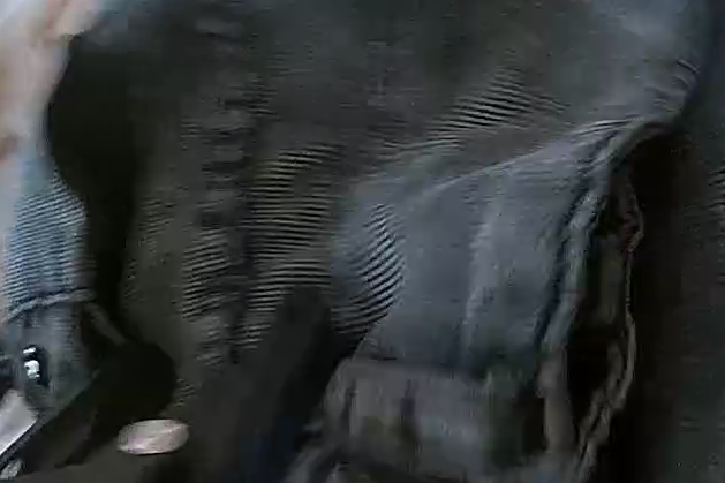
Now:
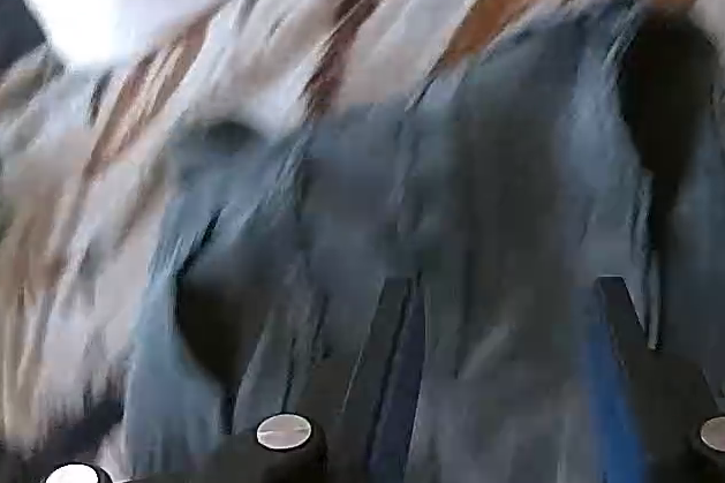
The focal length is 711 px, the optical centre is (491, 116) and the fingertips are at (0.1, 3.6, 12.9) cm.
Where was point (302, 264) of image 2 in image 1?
[238, 5]
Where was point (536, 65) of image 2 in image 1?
out of view
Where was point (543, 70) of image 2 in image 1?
out of view
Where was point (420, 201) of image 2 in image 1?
out of view
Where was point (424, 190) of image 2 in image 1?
out of view
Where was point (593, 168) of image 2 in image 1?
out of view
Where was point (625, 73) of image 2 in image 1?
out of view
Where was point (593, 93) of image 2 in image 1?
out of view
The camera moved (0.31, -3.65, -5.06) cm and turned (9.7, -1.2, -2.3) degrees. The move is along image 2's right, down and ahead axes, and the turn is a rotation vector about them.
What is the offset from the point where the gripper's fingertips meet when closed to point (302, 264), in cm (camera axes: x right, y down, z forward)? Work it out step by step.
In image 1: (238, 5)
Lens distortion: too large to triangulate
Depth ≈ 19.6 cm
Right of the camera ≈ -5.4 cm
Down from the camera ≈ 4.3 cm
From the fingertips = (right, down, depth) − fingertips = (-5.4, 4.3, 19.6) − (0.1, 3.6, 12.9) = (-5.5, 0.7, 6.7) cm
Between the fingers? no
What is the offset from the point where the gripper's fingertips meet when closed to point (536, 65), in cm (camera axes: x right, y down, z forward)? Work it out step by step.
In image 1: out of view, so can't triangulate
Depth ≈ 18.0 cm
Right of the camera = (x − centre x) × depth / focal length = (536 − 491) × 18.0 / 711 = 1.1 cm
Down from the camera = (y − centre y) × depth / focal length = (65 − 116) × 18.0 / 711 = -1.3 cm
From the fingertips = (right, down, depth) − fingertips = (1.1, -1.3, 18.0) − (0.1, 3.6, 12.9) = (1.0, -4.9, 5.1) cm
Between the fingers? no
